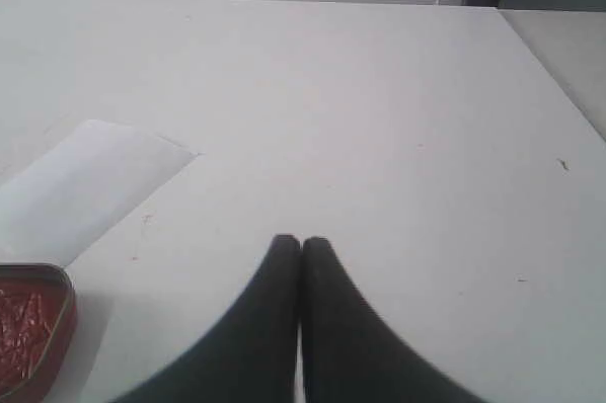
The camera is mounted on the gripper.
The paper near (80, 185) stays still: does the gripper need to go right to line up with it?
Answer: nope
If the goal is alignment with the ink tin near (68, 307), is the correct sideways move for the gripper right or left?
Answer: left
do the fingertips overshoot the paper near (80, 185) when the gripper goes 9cm forward?
Answer: nope
Compared to the paper near (80, 185), is the ink tin near (68, 307) down or up on screen?
Answer: down
Along the gripper's pointing axis, does a displacement of 20cm leave the fingertips short of the plane level with the ink tin near (68, 307)?
Answer: nope
